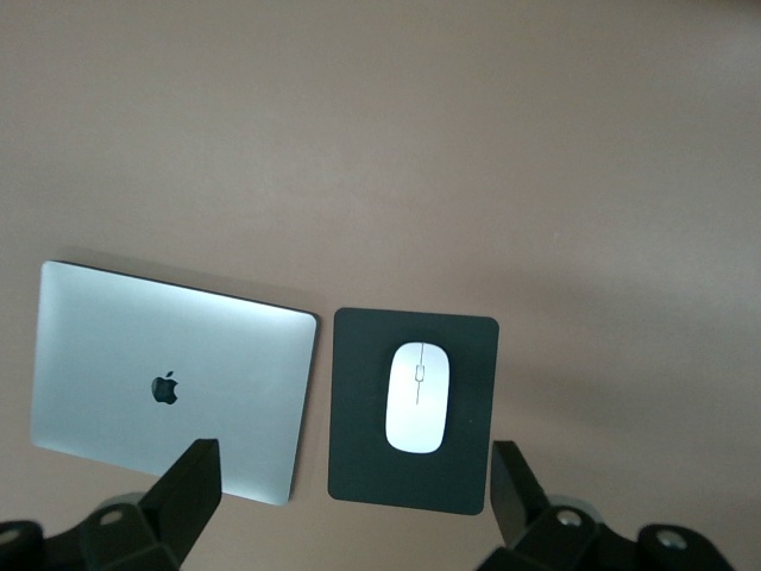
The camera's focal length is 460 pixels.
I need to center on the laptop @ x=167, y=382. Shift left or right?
Looks like left.
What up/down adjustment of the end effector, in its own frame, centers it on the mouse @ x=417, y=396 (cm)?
The gripper should go 6.6cm down.
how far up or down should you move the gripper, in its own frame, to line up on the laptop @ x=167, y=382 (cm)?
It's 6.3cm down.
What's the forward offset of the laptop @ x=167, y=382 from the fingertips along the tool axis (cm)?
Something like 31.7cm.
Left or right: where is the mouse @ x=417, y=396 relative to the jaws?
Right, I think.
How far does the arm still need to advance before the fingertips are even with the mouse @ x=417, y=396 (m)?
Approx. 0.282m.
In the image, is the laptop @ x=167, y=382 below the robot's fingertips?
No.
